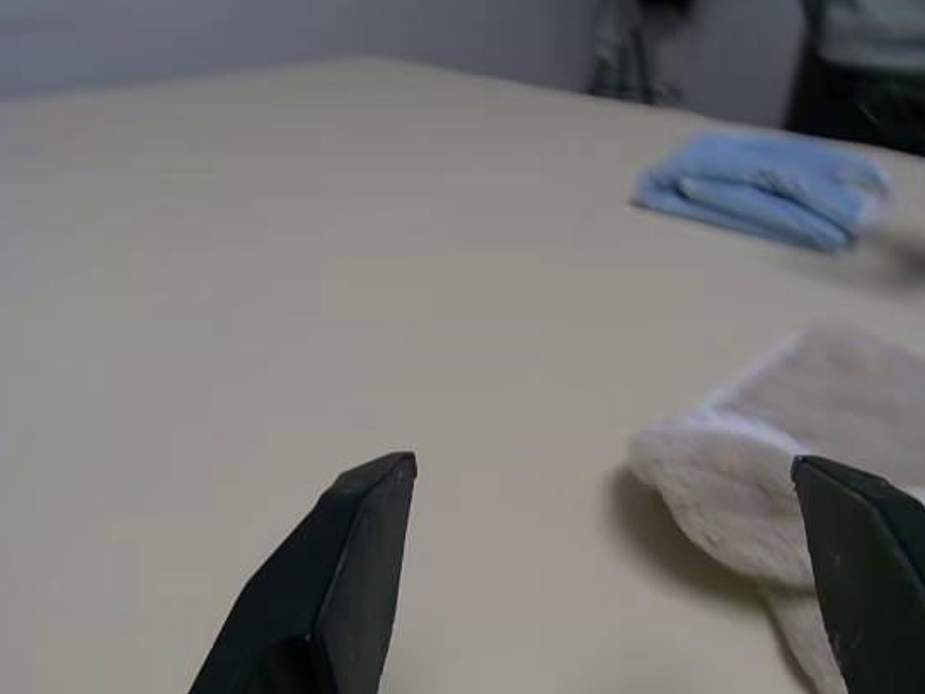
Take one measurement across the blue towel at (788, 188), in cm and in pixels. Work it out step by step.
True size ≈ 16.1 cm
Opposite edges: (669, 159), (877, 211)
Size in pixels = √((877 - 669)² + (211 - 159)²) = 214 px
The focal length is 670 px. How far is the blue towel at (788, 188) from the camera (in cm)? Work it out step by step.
Distance from the camera = focal length × true size / size in pixels = 670 × 16.1 / 214 = 50.4 cm
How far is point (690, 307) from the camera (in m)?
0.387
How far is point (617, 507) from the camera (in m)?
0.252
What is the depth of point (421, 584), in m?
0.222
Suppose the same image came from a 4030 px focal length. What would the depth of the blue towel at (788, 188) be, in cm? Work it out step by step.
Distance from the camera = focal length × true size / size in pixels = 4030 × 16.1 / 214 = 303.2 cm
